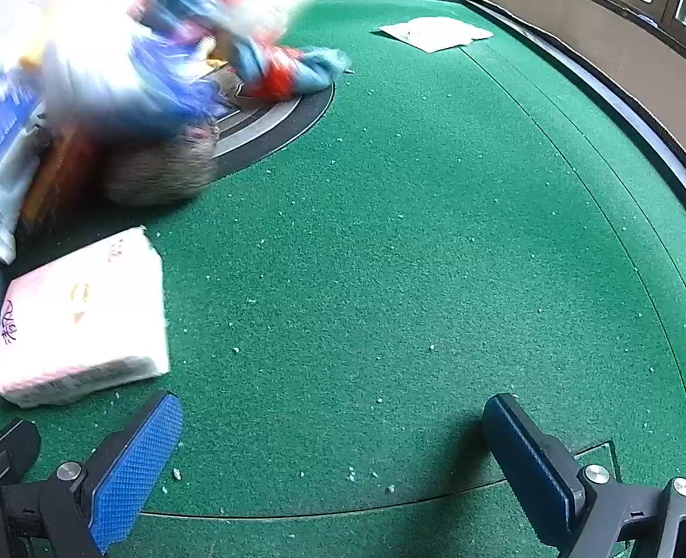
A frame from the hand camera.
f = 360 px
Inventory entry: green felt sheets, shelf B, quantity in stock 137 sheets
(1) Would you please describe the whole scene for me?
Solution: A gripper is held over a green felt-like table surface scattered with small white specks. A white and pink packet lies on the left, with a blurred jumble of colourful items behind it. A flat white piece of paper or tissue rests near the far edge.
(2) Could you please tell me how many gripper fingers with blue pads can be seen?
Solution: There are two gripper fingers with blue pads.
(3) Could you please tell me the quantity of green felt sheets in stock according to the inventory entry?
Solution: The inventory entry lists 137 sheets in stock.
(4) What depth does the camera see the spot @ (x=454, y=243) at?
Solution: 159 millimetres.
